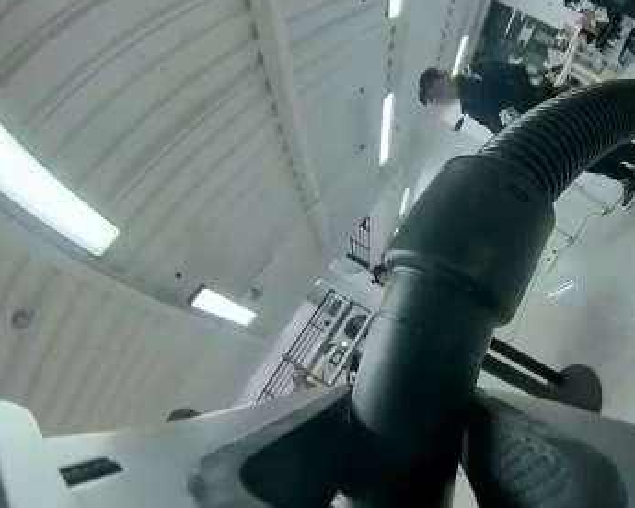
depth gap the point at column 289, row 207 vs the dark cuff near column 413, row 383	11.4 ft
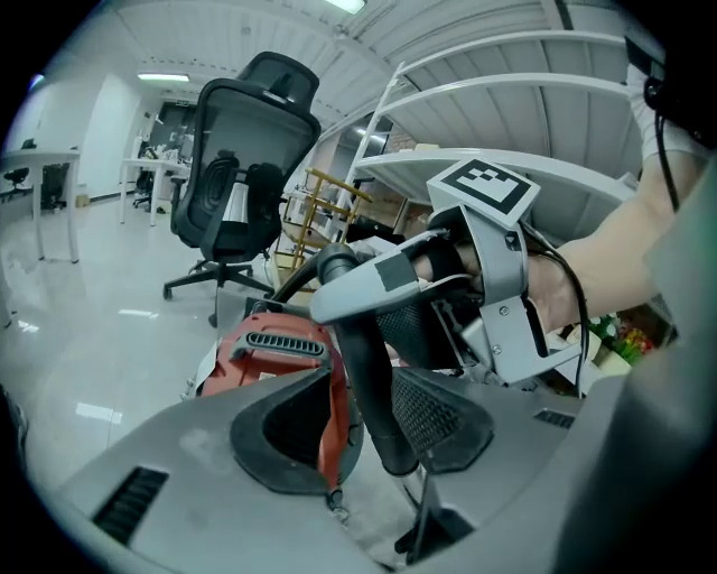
depth gap the point at column 253, row 221 vs the office chair near column 241, row 158	0.5 ft
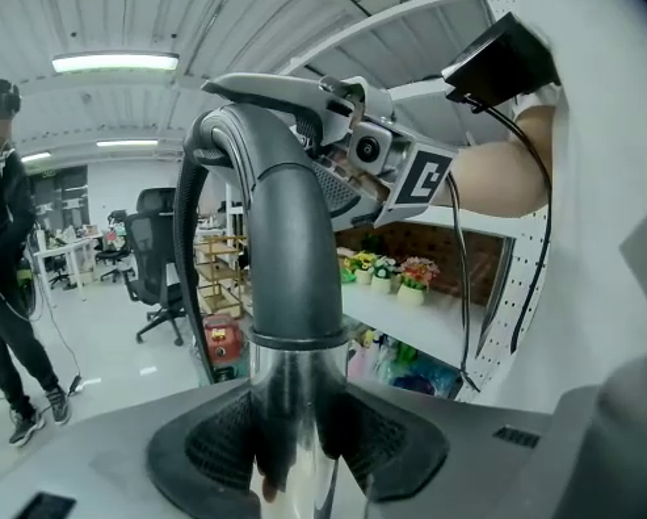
depth gap the point at column 403, row 270 vs the point at column 393, row 322	0.4 ft
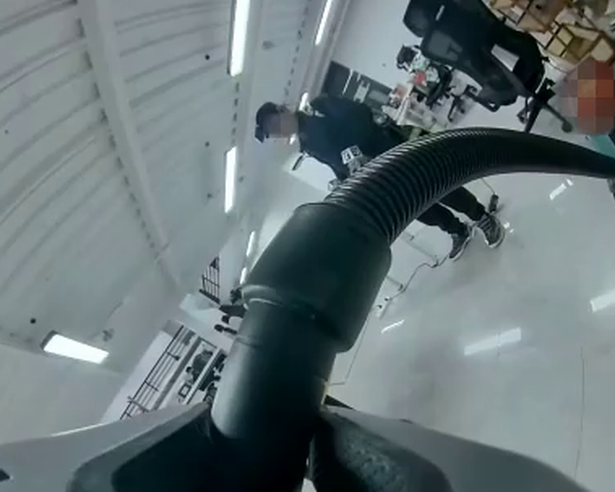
depth gap the point at column 77, row 86 vs the dark cuff near column 304, row 289	3.4 ft
